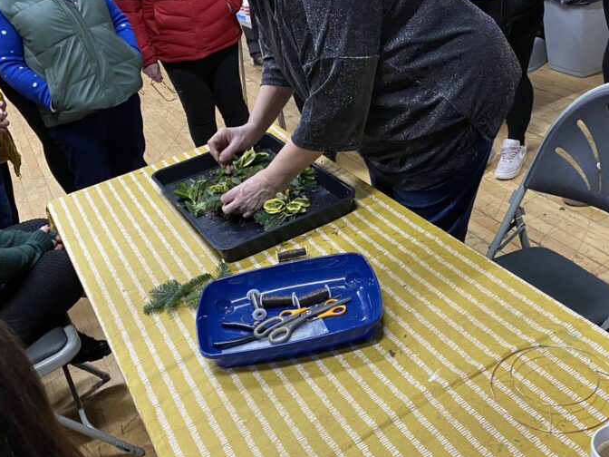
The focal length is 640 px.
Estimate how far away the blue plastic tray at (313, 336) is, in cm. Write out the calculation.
Edges: (195, 325), (380, 292)
Actual size ≈ 36.7 cm
Size in the image = √((380 − 195)² + (325 − 292)²) = 188 px
Depth = focal length × actual size / size in the image = 640 × 36.7 / 188 = 124.9 cm
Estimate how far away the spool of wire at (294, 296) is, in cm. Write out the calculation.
Edges: (260, 304), (331, 295)
Actual size ≈ 13.7 cm
Size in the image = √((331 − 260)² + (304 − 295)²) = 72 px
Depth = focal length × actual size / size in the image = 640 × 13.7 / 72 = 121.8 cm
